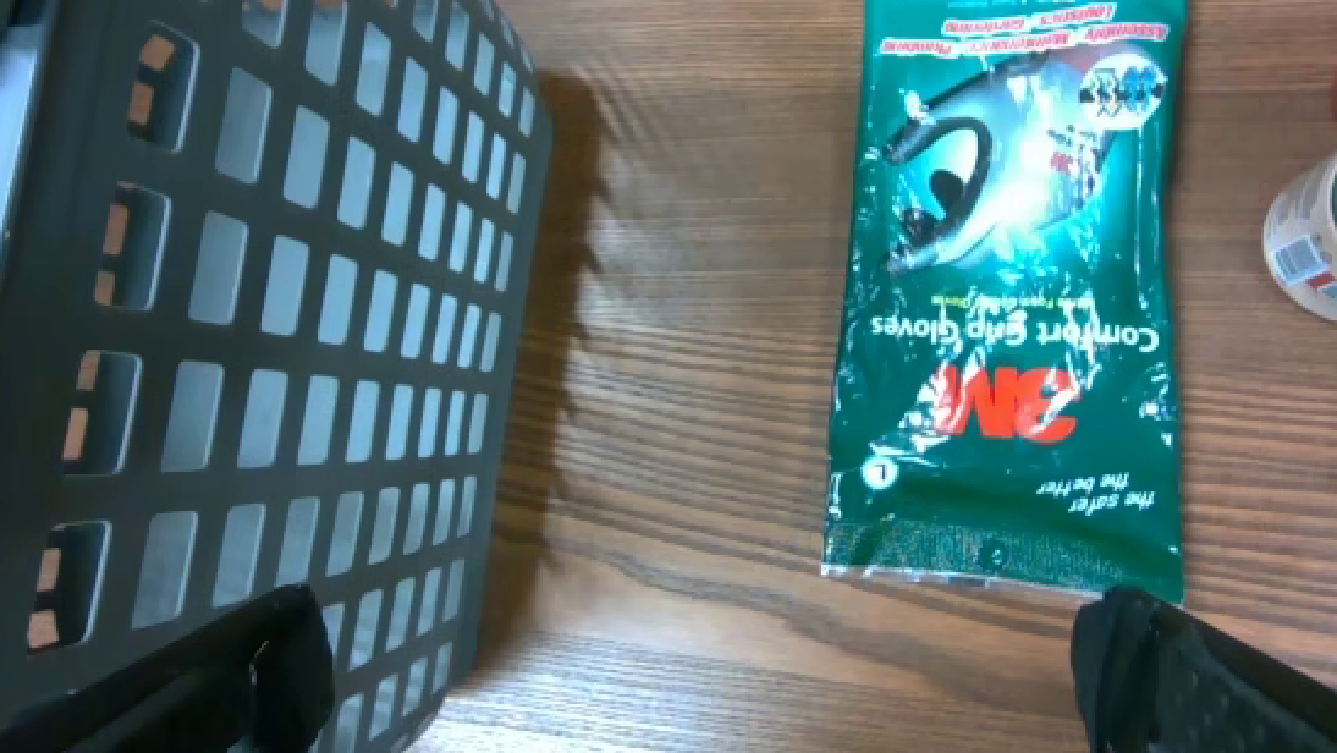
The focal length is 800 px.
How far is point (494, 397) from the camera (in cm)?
36.7
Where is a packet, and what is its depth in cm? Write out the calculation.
Position in the image: (1008, 392)
Opposite edges: (851, 252), (1164, 257)
Apparent span = √((1164 − 851)² + (257 − 252)²) = 313 px
True span ≈ 12.6 cm
Distance from the camera = focal length × true span ÷ apparent span = 800 × 12.6 ÷ 313 = 32.2 cm
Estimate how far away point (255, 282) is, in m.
0.204
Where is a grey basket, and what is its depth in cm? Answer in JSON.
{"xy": [248, 165], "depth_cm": 19.7}
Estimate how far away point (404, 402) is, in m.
0.284
